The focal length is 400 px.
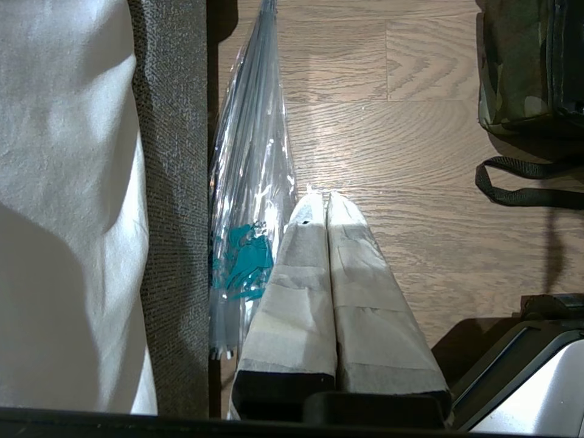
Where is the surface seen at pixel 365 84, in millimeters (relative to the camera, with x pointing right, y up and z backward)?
(113, 209, -620)

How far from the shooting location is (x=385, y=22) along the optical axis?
2.045ft

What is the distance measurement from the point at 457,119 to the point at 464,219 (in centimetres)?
15.4

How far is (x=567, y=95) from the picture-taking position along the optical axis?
0.45 m

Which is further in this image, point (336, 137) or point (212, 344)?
point (336, 137)

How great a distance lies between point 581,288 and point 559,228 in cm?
9.3

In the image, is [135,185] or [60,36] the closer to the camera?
[60,36]

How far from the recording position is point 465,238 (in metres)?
0.60

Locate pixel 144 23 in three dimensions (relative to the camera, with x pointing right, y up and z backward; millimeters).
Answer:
(-115, 153, -307)

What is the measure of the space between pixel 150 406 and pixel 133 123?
7.74 inches

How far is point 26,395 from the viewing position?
0.534 feet

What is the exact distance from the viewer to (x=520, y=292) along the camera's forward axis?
1.927 ft

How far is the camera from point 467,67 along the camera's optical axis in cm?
61.3

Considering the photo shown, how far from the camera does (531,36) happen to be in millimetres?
478

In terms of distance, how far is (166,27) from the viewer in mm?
350

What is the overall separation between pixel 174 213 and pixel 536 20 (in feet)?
1.54
